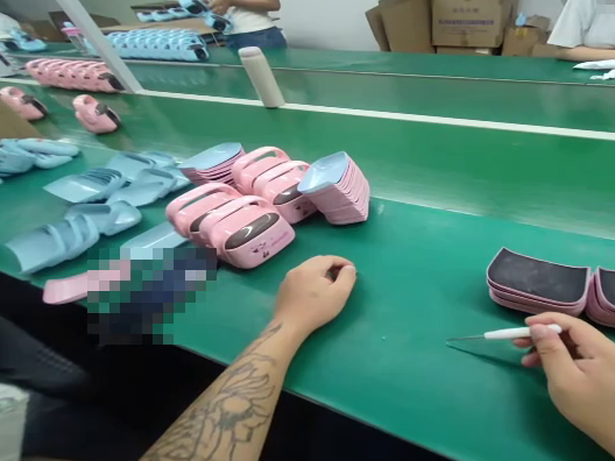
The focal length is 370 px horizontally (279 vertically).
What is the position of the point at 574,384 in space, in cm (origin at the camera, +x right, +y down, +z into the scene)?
(21.0, 16.5, 26.1)

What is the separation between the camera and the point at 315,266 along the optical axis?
471 millimetres

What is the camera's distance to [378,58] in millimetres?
1705

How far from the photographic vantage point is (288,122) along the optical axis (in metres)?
1.110

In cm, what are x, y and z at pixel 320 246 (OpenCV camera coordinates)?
(2.4, 3.2, 58.2)

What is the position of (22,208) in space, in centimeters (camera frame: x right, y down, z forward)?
(-53.7, -6.5, 89.9)

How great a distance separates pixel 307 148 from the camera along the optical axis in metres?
1.089

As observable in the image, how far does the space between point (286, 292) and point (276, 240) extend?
0.128 m

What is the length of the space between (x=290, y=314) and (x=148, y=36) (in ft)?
6.624

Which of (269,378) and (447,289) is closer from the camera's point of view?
(269,378)

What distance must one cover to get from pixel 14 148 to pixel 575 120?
1687 millimetres

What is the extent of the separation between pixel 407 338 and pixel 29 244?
0.672m

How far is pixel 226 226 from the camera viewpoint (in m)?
0.555

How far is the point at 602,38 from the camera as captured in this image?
89.7 cm

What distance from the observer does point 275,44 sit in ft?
6.378

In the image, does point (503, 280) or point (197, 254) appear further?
point (197, 254)

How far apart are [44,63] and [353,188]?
5.440 ft

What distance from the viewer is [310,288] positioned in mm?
452

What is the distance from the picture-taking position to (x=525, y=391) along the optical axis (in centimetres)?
34.2

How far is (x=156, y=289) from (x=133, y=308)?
0.041 meters
